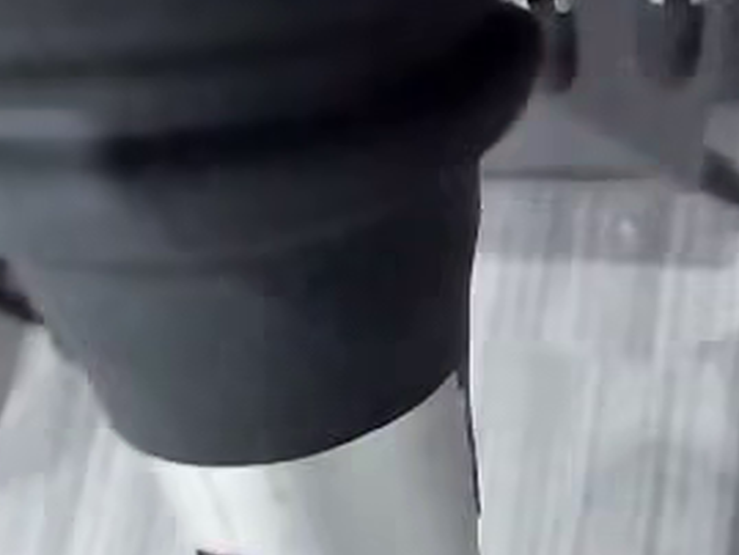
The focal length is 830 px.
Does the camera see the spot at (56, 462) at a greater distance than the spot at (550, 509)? Yes
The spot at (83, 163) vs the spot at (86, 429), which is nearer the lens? spot at (83, 163)
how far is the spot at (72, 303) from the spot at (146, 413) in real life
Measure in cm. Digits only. 1.0
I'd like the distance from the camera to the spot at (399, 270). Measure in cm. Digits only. 6.0
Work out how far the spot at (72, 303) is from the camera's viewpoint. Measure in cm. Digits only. 6.1
